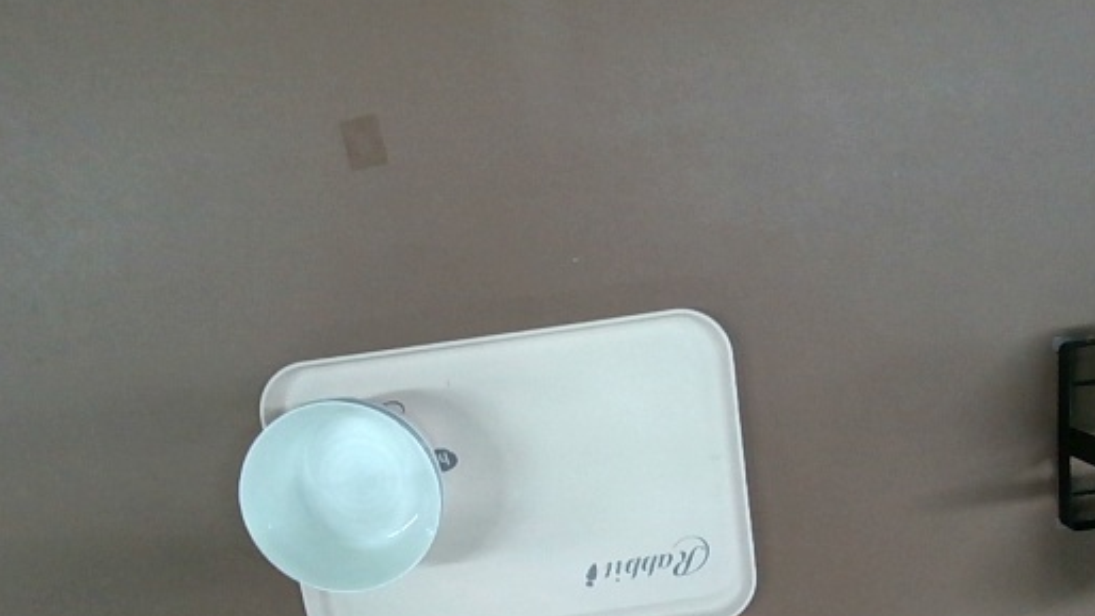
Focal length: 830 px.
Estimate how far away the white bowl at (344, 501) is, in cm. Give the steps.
True size ≈ 11.9 cm
Edge pixels: (239, 495), (442, 495)
Apparent size = 442 - 239 = 203 px
Depth = focal length × true size / apparent size = 830 × 11.9 / 203 = 48.7 cm
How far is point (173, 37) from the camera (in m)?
0.488
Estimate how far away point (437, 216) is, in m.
0.516
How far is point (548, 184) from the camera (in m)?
0.514
